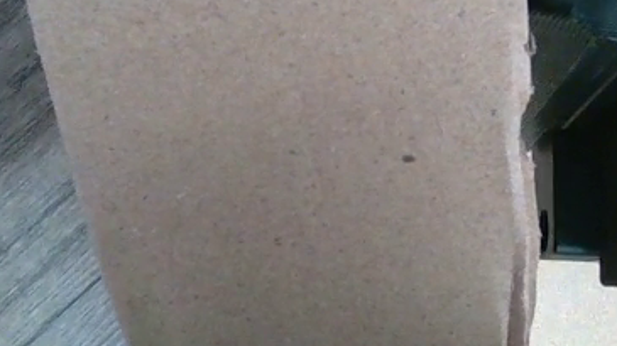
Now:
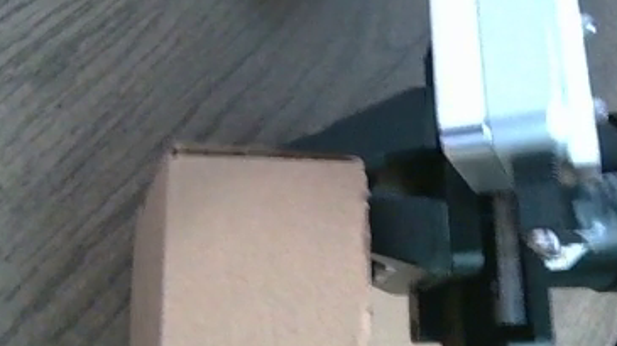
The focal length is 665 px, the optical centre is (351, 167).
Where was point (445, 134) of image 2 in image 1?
moved
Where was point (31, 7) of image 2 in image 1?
out of view
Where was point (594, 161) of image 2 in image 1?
moved
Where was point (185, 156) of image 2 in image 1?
moved
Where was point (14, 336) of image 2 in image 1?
out of view
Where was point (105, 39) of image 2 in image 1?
out of view
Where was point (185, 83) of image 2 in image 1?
out of view
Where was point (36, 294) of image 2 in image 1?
out of view
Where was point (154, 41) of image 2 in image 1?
out of view
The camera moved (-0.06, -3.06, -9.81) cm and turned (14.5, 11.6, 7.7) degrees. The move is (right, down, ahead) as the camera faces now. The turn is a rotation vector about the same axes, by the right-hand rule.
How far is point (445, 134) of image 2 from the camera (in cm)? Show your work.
In image 1: it moved, so can't triangulate
Estimated depth: about 13.0 cm
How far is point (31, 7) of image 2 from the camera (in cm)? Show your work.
In image 1: out of view, so can't triangulate
Estimated depth: about 23.5 cm
